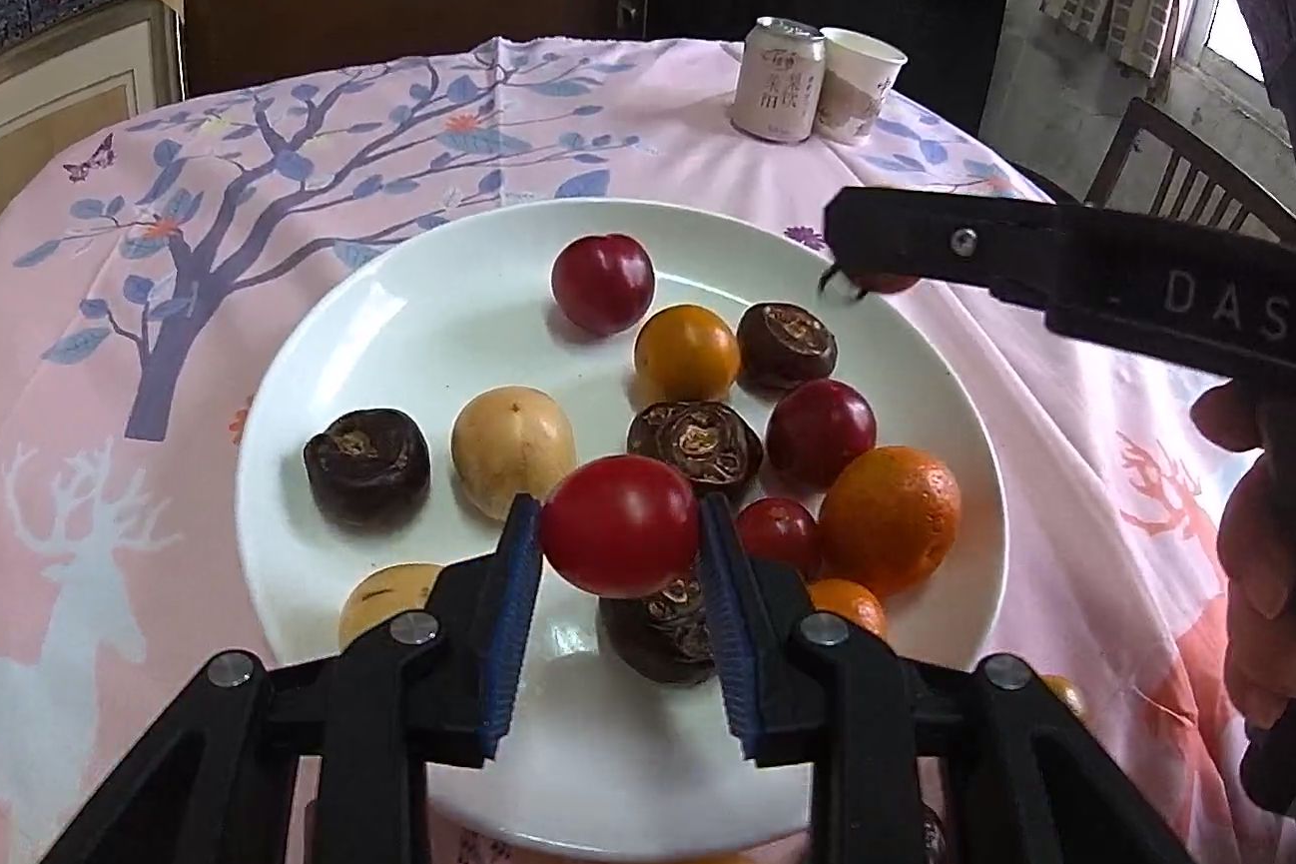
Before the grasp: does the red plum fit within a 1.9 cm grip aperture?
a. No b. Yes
a
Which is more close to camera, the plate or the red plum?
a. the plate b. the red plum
b
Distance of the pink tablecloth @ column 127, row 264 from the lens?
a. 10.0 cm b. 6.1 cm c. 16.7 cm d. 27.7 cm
d
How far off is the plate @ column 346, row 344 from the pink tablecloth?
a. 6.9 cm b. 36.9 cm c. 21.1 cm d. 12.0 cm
c
